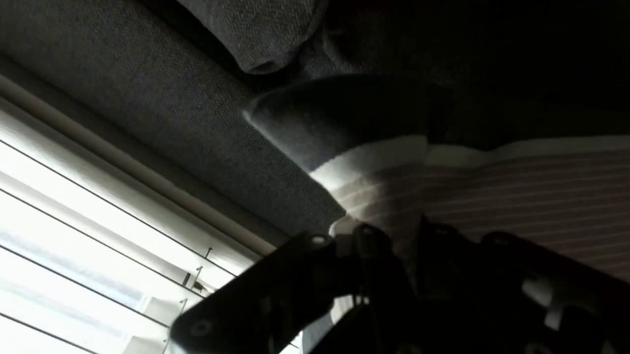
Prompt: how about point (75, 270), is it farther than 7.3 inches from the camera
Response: yes

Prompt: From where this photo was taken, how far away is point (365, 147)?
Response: about 13 centimetres

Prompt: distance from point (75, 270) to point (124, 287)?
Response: about 6 centimetres

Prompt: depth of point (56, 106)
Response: about 36 centimetres

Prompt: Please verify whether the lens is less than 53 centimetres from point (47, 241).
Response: yes

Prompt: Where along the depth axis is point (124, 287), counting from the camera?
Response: about 45 centimetres

